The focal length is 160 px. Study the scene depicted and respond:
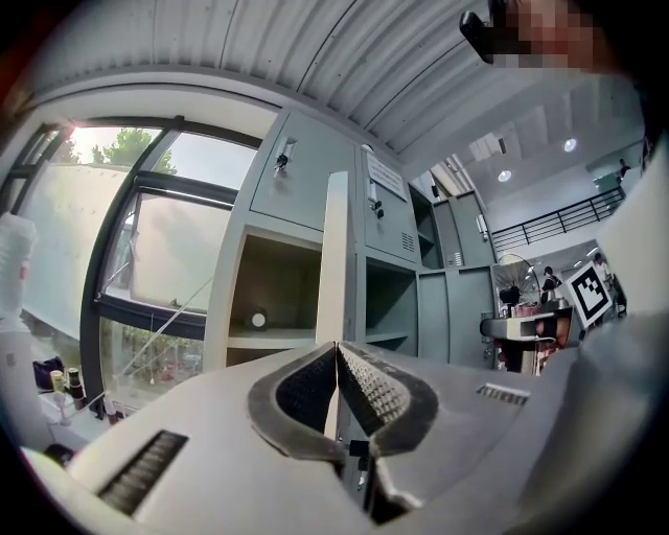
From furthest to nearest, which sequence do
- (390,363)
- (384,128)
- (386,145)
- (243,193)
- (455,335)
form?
(386,145)
(384,128)
(455,335)
(243,193)
(390,363)

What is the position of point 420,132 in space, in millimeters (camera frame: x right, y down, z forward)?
(897, -1386, 1211)

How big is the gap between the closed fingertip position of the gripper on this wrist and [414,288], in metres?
0.516

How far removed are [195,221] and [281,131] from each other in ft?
3.122

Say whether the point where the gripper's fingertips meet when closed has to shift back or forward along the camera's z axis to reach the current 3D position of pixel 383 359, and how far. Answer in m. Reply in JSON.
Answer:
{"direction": "back", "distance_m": 0.033}

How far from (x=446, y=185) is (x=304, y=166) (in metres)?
5.548

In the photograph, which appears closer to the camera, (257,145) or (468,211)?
(468,211)

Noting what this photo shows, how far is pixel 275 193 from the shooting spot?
31.2 centimetres

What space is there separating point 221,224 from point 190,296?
530 mm

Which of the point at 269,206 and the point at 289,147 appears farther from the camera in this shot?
the point at 289,147

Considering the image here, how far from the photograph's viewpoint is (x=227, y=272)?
236 mm

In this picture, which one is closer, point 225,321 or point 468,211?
point 225,321

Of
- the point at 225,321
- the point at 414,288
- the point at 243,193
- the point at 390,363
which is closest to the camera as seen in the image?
the point at 390,363

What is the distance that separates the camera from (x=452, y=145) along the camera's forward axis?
1063 mm

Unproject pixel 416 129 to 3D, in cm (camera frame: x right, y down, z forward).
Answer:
(84.2, -140.0, 119.2)

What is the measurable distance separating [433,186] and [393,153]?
4.004 ft

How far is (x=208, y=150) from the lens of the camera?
93.1cm

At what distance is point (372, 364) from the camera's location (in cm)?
7.6

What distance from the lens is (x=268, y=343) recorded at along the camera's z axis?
24.7 centimetres

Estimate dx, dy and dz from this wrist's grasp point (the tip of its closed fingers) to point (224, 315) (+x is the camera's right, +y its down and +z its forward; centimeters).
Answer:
(-18.4, 2.5, 11.0)

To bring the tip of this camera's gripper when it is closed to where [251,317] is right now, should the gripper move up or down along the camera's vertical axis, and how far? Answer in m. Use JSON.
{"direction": "down", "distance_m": 0.074}

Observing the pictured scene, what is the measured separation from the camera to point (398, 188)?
0.598 m

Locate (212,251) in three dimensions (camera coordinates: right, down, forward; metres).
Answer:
(-0.816, -0.102, 0.914)

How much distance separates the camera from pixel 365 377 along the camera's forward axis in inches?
3.07

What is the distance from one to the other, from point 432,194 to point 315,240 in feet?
8.757

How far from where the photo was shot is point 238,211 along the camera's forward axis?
265mm

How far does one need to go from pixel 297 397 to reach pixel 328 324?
59 mm
